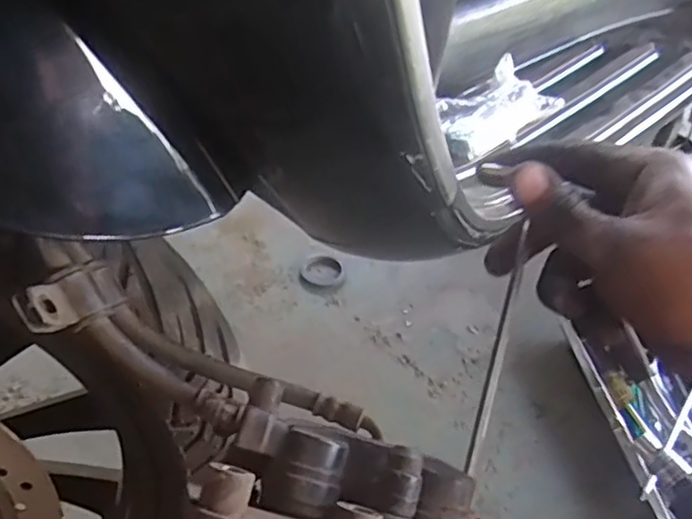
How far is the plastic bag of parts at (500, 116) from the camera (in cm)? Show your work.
Edges: (456, 166), (558, 97)
Real span ≈ 8.9 cm
Span in pixels = √((558 − 456)² + (166 − 97)²) = 123 px
Focal length ≈ 650 px
Distance = focal length × real span / span in pixels = 650 × 8.9 / 123 = 47.0 cm
